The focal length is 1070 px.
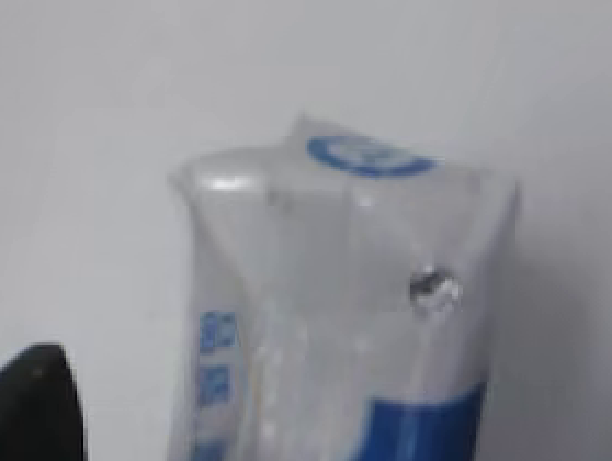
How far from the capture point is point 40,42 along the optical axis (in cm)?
24.1

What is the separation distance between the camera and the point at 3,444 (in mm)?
99

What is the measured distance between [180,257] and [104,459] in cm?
4.6

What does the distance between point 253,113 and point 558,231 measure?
0.072 metres

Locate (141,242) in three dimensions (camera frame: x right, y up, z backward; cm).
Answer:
(-3.6, -0.3, -23.8)

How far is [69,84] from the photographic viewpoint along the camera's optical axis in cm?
24.0

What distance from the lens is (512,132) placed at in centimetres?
23.1

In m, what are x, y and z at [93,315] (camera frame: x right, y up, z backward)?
(-0.046, -0.018, -0.238)

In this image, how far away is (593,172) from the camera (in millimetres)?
230

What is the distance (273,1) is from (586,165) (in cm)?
7.8

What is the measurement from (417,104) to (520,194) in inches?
1.18

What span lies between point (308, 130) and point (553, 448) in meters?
0.087

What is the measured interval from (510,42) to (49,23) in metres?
0.102

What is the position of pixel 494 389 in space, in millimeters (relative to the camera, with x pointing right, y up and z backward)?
(41, -35, -232)

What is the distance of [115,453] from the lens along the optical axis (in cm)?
23.6

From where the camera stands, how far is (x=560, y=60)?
23.2 centimetres

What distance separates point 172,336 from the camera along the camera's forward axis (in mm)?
237

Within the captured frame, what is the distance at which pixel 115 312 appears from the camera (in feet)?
0.779
